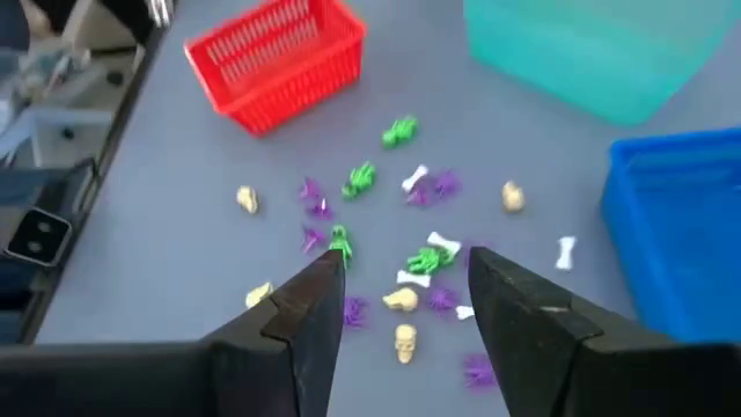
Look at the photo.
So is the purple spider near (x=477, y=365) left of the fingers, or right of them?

right

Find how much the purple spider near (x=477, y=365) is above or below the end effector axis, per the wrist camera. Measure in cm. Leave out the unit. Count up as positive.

-13.3

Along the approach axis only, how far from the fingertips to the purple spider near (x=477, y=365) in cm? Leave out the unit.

10.3

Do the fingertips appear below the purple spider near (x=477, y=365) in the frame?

no

